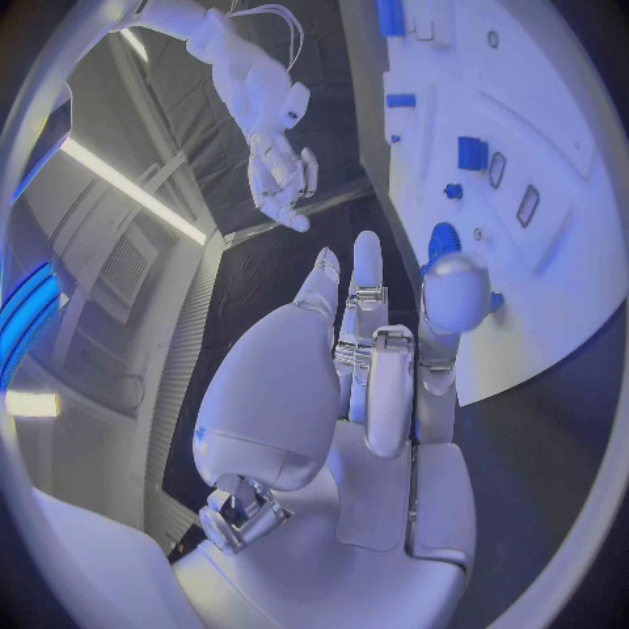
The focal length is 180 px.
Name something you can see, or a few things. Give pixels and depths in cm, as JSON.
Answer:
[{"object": "disc", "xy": [443, 241], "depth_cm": 18.1}]

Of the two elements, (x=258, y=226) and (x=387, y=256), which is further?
(x=258, y=226)

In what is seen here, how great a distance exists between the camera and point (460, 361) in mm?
190

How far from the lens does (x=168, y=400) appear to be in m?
0.95

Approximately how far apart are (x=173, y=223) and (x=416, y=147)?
7.092 feet

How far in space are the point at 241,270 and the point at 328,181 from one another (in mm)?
859

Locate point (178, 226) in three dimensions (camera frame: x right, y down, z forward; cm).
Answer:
(-149.1, -79.1, 147.8)

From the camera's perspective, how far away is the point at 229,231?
4.407 ft

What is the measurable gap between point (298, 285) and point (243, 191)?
31.46 inches

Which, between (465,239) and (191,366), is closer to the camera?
(465,239)

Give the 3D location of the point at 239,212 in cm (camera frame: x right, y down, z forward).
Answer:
(-62.8, -67.7, 126.1)

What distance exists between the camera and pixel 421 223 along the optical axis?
0.26 metres

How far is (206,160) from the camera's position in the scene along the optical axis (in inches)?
36.10

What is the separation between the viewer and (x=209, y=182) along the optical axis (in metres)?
1.07

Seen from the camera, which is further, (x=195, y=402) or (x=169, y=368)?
(x=169, y=368)

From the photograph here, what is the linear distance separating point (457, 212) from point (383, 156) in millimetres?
343

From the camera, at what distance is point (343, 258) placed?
3.187 ft

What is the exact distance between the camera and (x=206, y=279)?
1.33 metres
